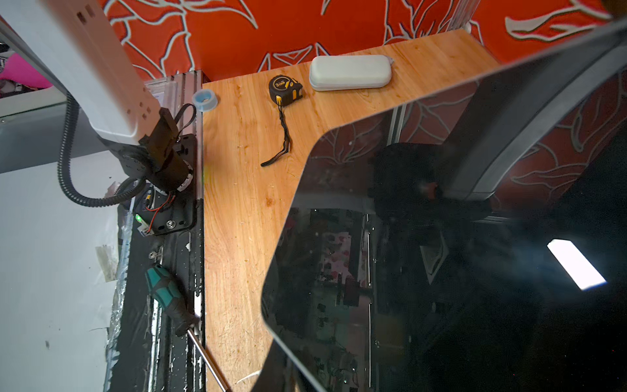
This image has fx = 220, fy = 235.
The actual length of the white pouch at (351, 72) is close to 18 cm.
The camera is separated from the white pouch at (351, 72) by 48 cm.
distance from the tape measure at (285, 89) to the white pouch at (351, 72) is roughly 15 cm
